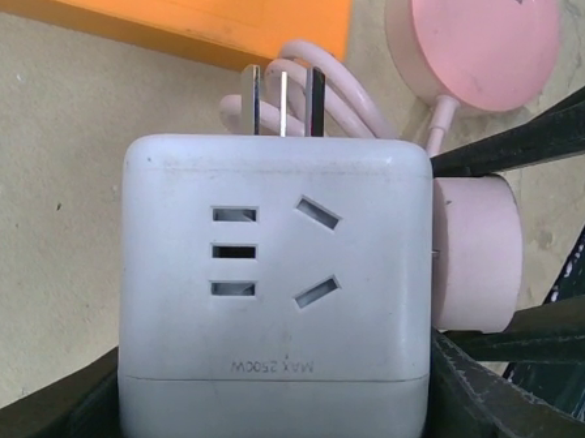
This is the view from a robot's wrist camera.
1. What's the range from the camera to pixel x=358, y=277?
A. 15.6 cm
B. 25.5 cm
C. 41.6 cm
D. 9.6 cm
D
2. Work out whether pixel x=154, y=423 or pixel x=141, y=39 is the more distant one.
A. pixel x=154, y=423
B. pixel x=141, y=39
B
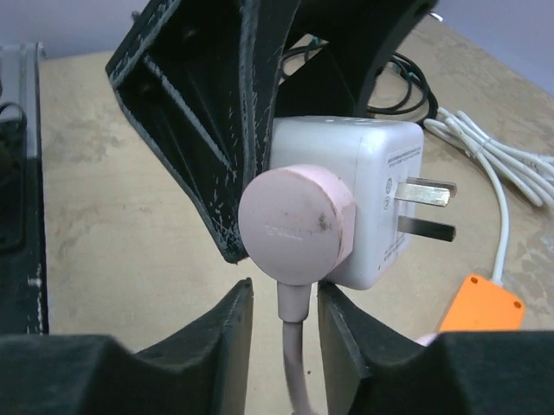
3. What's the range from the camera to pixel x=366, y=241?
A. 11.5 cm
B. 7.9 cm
A
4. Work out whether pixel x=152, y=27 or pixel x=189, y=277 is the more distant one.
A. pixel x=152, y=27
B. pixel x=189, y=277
B
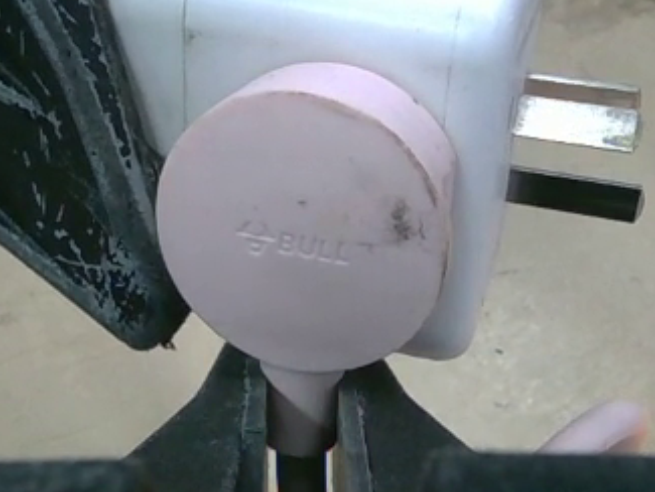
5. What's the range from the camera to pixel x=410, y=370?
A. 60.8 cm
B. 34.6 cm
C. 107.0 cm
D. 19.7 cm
B
